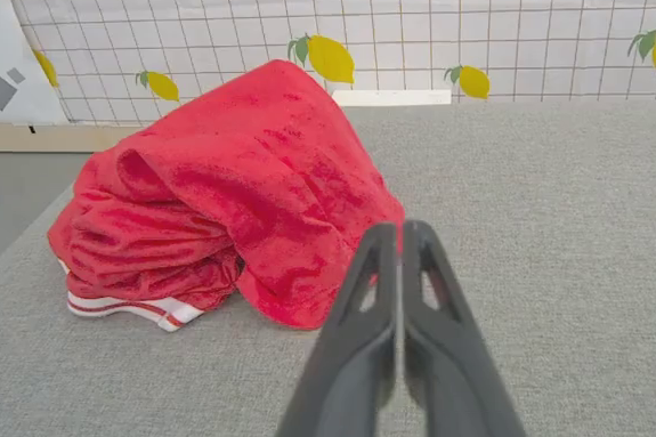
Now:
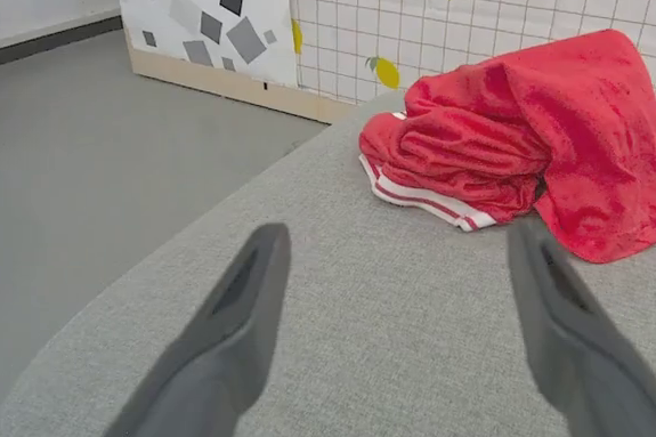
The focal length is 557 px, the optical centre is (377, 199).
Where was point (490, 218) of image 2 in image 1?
[194, 309]
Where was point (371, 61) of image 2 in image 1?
[140, 76]
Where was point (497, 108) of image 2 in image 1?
[154, 195]
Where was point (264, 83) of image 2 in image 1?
[29, 127]
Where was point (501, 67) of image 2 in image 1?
[134, 155]
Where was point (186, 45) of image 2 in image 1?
out of view
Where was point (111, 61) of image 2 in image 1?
out of view
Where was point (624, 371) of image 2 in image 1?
on the gripper
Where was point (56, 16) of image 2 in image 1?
out of view
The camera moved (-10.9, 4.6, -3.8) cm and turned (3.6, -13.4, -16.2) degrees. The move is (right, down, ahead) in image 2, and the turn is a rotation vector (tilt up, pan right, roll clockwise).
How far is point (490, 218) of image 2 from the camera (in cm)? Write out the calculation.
In image 1: (194, 309)
Lens distortion: small
With the camera's turn undone = (194, 309) rotated by (-3.6, 13.4, 16.2) degrees = (301, 303)
Parallax in x = 301 - 490 = -189 px
Pixels from centre = 301 - 377 = -76 px
Depth = (focal length · move right - pixels from centre · move ahead) / parallax = (557 · (-10.9) - (-76) · (-3.8)) / (-189) = (-6071.3 - 288.8) / (-189) = -6360.1 / (-189) = 33.7 cm
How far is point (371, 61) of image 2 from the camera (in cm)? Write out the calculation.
In image 1: (140, 76)
Lens distortion: small
With the camera's turn undone = (140, 76) rotated by (-3.6, 13.4, 16.2) degrees = (318, 79)
Parallax in x = 318 - 371 = -53 px
Pixels from centre = 318 - 377 = -59 px
Depth = (focal length · move right - pixels from centre · move ahead) / parallax = (557 · (-10.9) - (-59) · (-3.8)) / (-53) = (-6071.3 - 224.2) / (-53) = -6295.5 / (-53) = 118.8 cm
